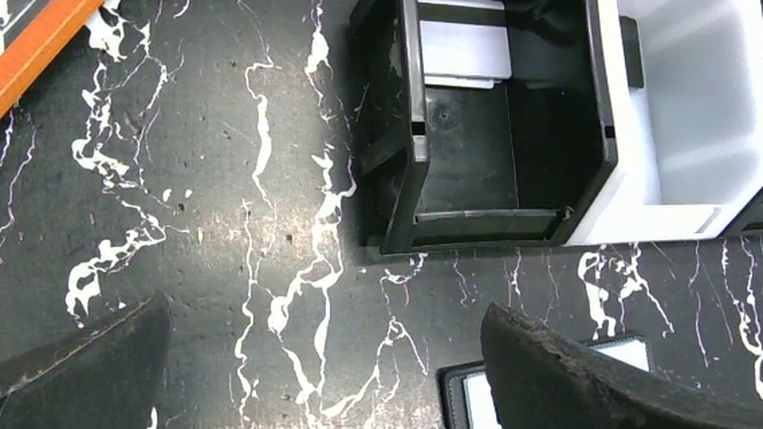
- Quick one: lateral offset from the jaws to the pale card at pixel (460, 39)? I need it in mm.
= right 86
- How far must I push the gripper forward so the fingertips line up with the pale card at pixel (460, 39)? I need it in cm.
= 24.3
